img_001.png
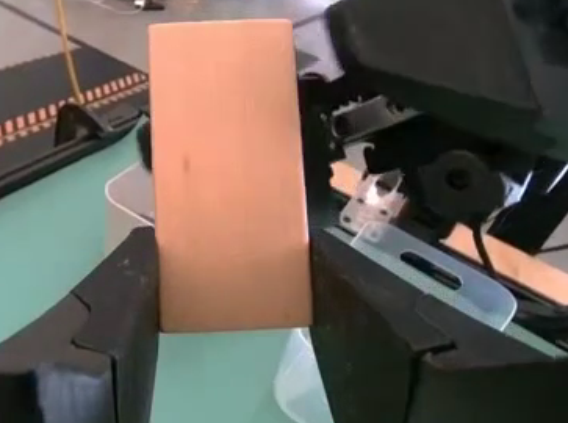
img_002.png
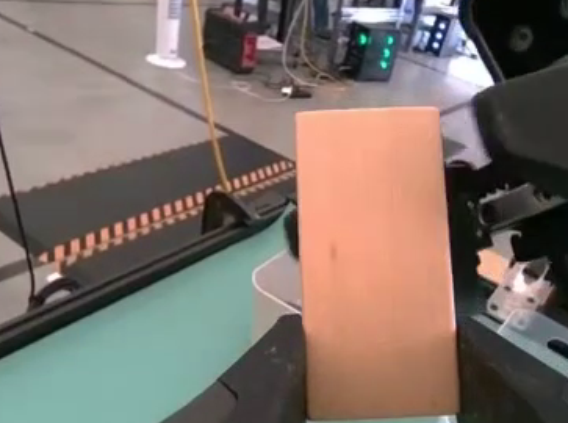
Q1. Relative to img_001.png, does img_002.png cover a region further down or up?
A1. Up.

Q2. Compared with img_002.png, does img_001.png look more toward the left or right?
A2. Right.

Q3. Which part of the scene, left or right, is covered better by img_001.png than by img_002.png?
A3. Right.

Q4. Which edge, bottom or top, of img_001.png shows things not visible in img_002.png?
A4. Bottom.

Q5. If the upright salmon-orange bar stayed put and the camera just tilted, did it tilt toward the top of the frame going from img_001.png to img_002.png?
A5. Yes.

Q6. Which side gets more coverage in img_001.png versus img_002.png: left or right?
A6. Right.

